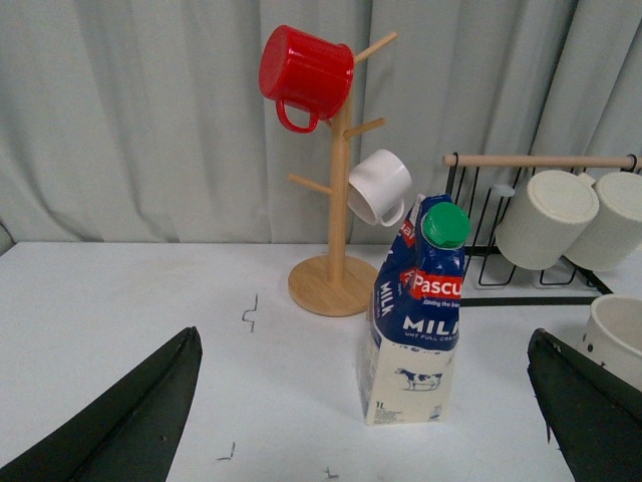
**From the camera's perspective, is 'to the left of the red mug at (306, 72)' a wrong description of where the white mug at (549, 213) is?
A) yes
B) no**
A

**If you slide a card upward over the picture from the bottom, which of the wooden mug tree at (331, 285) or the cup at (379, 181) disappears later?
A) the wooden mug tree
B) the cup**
B

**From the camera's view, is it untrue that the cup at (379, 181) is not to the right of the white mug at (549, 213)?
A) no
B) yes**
A

